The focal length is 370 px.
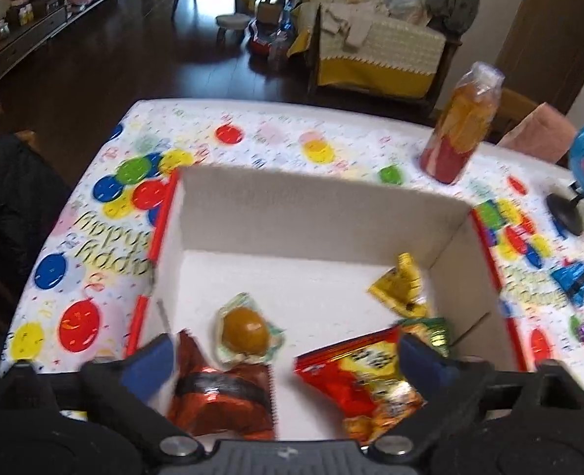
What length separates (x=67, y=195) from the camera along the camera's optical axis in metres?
0.52

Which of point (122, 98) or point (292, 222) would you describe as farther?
point (122, 98)

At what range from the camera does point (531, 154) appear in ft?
2.83

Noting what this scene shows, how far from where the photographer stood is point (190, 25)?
2653 mm

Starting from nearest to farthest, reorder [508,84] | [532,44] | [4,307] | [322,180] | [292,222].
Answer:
[322,180]
[292,222]
[4,307]
[532,44]
[508,84]

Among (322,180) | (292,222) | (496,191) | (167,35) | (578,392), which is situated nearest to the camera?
(578,392)

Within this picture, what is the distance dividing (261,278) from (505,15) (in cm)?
225.8

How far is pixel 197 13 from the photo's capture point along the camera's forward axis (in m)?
2.87

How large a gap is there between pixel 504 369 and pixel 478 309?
6.5 cm

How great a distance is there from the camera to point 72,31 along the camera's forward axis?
245.6 centimetres

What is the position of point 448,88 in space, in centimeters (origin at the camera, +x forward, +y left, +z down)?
(204.4, -98.9, -94.8)

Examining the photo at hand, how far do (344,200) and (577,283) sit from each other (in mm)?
378

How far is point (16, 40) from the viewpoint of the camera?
1.67 metres

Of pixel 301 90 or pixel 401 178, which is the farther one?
pixel 301 90

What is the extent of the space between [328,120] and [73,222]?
1.319ft

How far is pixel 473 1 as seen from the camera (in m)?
1.55

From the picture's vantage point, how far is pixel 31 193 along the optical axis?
0.44 metres

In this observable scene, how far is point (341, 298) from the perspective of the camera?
35.8 cm

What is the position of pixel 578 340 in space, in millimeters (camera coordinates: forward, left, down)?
(370, -389, 134)

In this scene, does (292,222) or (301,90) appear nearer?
(292,222)

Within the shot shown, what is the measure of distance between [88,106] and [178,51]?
878 millimetres

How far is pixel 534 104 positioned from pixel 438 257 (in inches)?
31.27

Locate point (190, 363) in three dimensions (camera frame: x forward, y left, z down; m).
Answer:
(0.242, 0.072, 0.088)
